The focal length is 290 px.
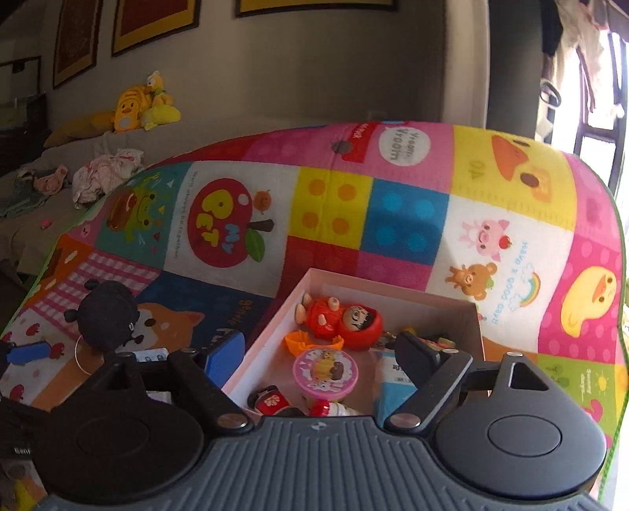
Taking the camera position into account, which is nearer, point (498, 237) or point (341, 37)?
point (498, 237)

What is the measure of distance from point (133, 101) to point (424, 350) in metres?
1.662

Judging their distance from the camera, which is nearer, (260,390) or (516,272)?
(260,390)

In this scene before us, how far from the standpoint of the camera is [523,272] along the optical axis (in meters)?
0.325

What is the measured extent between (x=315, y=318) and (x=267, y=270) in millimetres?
135

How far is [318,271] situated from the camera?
0.333 metres

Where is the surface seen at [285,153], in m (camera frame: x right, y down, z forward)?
(-0.047, -0.161, 0.397)

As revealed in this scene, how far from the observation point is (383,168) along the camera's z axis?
357 mm

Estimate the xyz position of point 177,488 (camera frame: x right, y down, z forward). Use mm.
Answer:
(-24, 39, 35)

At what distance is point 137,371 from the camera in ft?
0.236

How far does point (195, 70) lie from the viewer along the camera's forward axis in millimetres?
1072

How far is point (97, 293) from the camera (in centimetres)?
26.5

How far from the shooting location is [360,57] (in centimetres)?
92.9

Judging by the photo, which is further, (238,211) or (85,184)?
(85,184)

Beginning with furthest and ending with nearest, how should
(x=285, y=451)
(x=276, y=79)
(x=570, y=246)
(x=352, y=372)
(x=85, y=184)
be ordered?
1. (x=276, y=79)
2. (x=85, y=184)
3. (x=570, y=246)
4. (x=352, y=372)
5. (x=285, y=451)

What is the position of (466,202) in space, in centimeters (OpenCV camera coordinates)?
(18.6, -8.0, 32.9)

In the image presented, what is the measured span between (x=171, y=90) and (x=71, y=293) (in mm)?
1240

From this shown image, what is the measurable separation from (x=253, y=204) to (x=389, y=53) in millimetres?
960

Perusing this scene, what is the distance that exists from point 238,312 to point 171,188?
0.244m

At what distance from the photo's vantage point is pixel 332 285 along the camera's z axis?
33.2 cm

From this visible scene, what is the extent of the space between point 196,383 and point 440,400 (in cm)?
6.6

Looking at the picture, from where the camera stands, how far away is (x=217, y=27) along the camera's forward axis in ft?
3.133

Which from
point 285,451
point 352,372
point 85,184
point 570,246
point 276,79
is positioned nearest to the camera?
point 285,451
